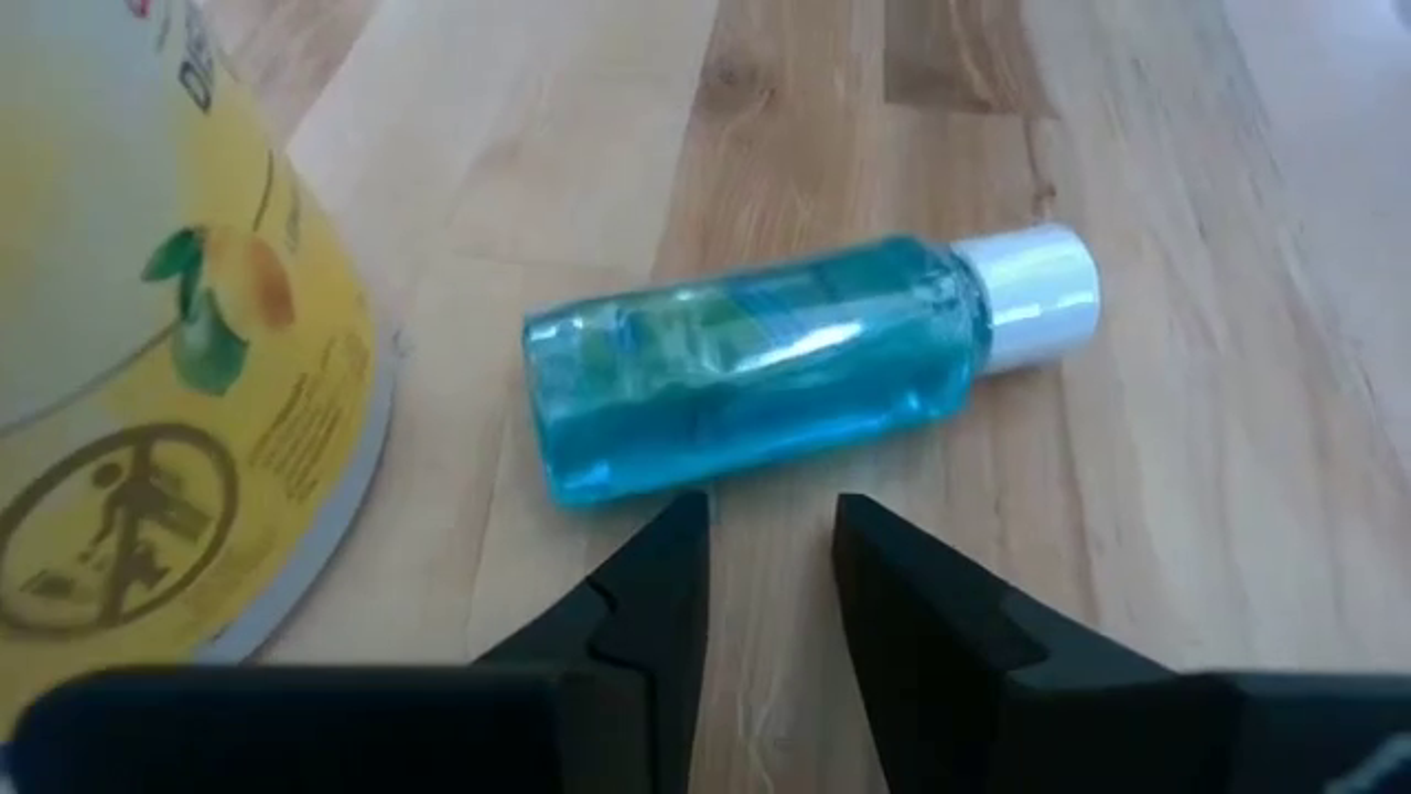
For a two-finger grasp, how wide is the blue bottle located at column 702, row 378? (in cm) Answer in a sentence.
The real width of the blue bottle located at column 702, row 378 is roughly 2.9 cm.

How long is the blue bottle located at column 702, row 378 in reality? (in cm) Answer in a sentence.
Physically, the blue bottle located at column 702, row 378 is about 9.1 cm in length.

